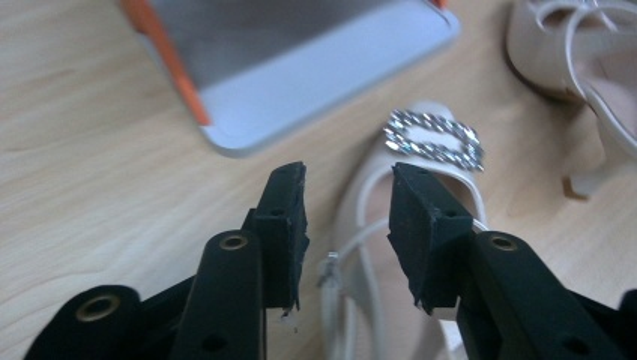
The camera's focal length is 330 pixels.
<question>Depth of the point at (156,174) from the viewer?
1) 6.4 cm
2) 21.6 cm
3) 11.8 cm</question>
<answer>2) 21.6 cm</answer>
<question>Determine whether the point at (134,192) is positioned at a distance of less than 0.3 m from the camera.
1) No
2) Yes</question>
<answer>2) Yes</answer>
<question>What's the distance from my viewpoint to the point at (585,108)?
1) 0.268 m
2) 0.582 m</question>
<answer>1) 0.268 m</answer>
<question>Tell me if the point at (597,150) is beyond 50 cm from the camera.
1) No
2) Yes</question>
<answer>1) No</answer>
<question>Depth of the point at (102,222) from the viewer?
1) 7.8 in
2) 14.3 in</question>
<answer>1) 7.8 in</answer>
